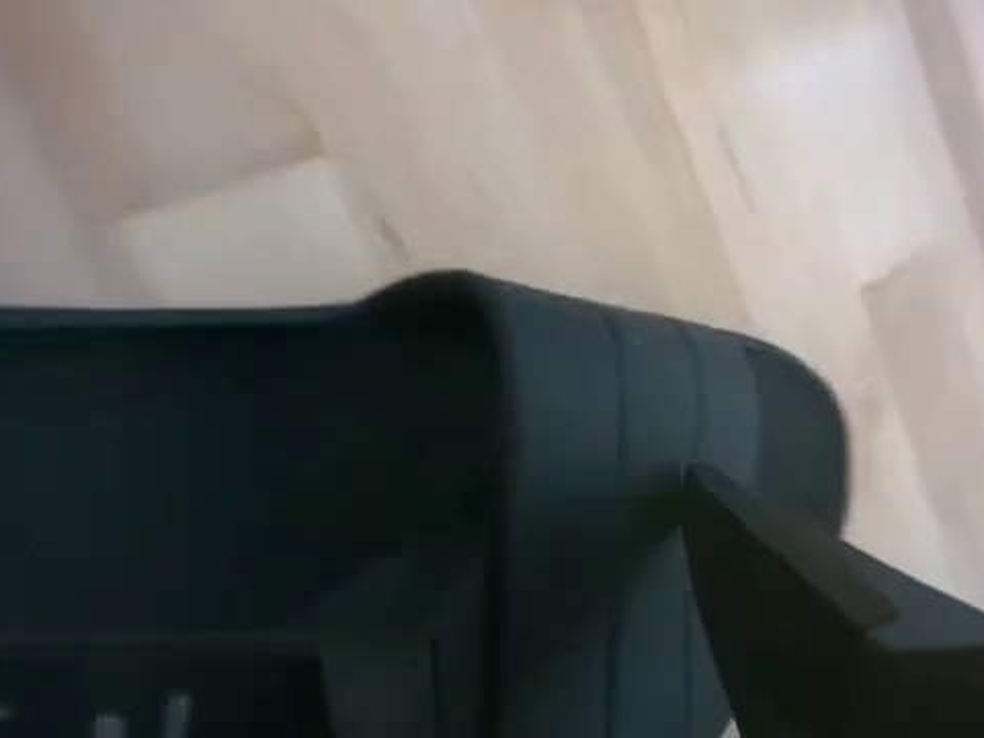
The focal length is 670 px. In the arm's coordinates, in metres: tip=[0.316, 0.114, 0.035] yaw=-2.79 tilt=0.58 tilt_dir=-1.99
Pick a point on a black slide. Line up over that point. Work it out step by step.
Black slide: pixel (273, 521)
Spot straight below the gripper: (608, 482)
Offset right in the image ≈ -0.050 m
Offset up in the image ≈ -0.008 m
Image right, in the arm's axes = (cos(yaw), sin(yaw)) = (cos(-2.79), sin(-2.79)) = (-0.939, -0.344)
Image up, in the arm's axes = (-sin(yaw), cos(yaw)) = (0.344, -0.939)
Move = offset right × image right + offset up × image up = -0.050 × (-0.939, -0.344) + (-0.008) × (0.344, -0.939) = (0.044, 0.025) m
Target = tip + move = (0.316, 0.114) + (0.044, 0.025) = (0.360, 0.139) m
Distance to move = √(0.044² + 0.025²) = 0.051 m
Already lined up (within 0.02 m)? 0.051 ≥ 0.02, so no
